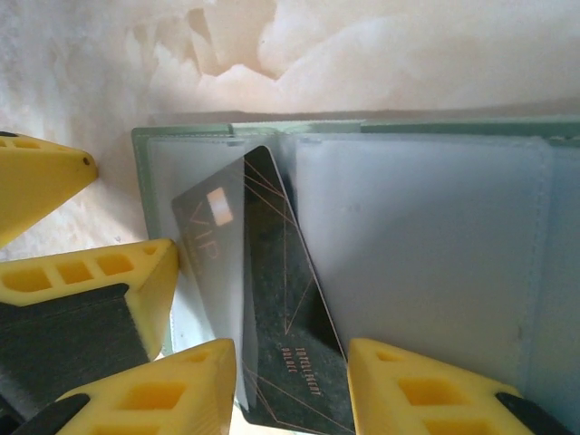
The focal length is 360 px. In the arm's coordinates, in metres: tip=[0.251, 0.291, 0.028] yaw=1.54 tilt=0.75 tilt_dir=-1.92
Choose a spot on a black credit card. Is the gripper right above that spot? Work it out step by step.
Black credit card: pixel (282, 300)
Going straight down, the gripper lands at: (323, 335)
Error right in the image ≈ -0.014 m
Error up in the image ≈ 0.008 m
Image right, in the arm's axes = (cos(yaw), sin(yaw)) = (cos(1.54), sin(1.54)) = (0.031, 1.000)
Image up, in the arm's axes = (-sin(yaw), cos(yaw)) = (-1.000, 0.031)
Move = error right · image right + error up · image up = -0.014 · (0.031, 1.000) + 0.008 · (-1.000, 0.031) = (-0.008, -0.014) m
Target = tip + move = (0.251, 0.291) + (-0.008, -0.014) = (0.243, 0.277) m
Distance to move = √((-0.008)² + (-0.014)²) = 0.016 m
Lined up (within 0.02 m)? 0.016 < 0.02, so yes
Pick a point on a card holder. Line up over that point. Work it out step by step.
Card holder: pixel (408, 255)
Going straight down, the gripper lands at: (323, 335)
Error right in the image ≈ 0.022 m
Error up in the image ≈ 0.029 m
Image right, in the arm's axes = (cos(yaw), sin(yaw)) = (cos(1.54), sin(1.54)) = (0.031, 1.000)
Image up, in the arm's axes = (-sin(yaw), cos(yaw)) = (-1.000, 0.031)
Move = error right · image right + error up · image up = 0.022 · (0.031, 1.000) + 0.029 · (-1.000, 0.031) = (-0.028, 0.023) m
Target = tip + move = (0.251, 0.291) + (-0.028, 0.023) = (0.223, 0.314) m
Distance to move = √((-0.028)² + 0.023²) = 0.036 m
Lined up already (within 0.02 m)? 0.036 ≥ 0.02, so no
